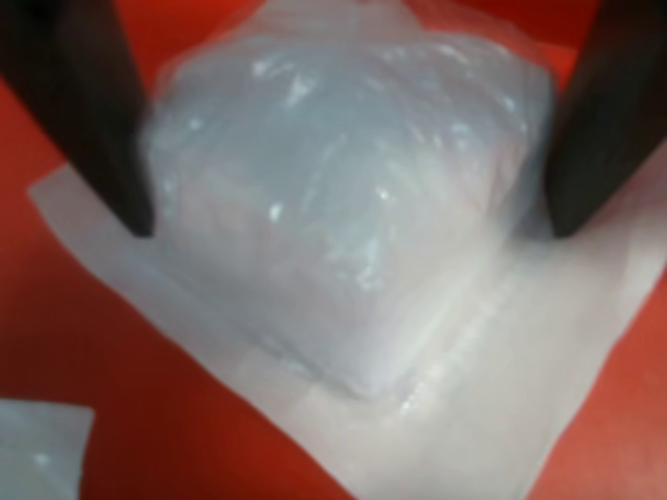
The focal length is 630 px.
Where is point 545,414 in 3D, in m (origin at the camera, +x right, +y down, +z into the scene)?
(0.028, 0.023, 0.085)

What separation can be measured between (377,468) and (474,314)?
2.6cm

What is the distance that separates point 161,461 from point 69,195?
0.162 ft

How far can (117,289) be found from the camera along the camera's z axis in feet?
0.324

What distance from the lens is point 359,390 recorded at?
3.39 inches

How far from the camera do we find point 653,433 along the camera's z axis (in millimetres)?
84

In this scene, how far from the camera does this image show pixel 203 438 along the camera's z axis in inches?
3.39

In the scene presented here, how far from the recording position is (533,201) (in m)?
0.095

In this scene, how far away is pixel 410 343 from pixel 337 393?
0.48 inches

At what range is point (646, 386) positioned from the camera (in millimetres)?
87

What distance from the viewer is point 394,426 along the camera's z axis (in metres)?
0.085

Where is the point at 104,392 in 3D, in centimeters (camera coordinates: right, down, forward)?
(-3.2, 2.1, 9.0)

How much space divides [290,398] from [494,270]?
0.115ft

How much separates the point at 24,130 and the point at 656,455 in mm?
114

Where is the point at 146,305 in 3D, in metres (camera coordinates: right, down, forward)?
(-0.028, 0.009, 0.095)

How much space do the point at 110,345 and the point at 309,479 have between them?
3.6 centimetres

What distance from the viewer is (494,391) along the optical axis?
0.086 m

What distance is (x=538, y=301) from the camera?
3.64 inches
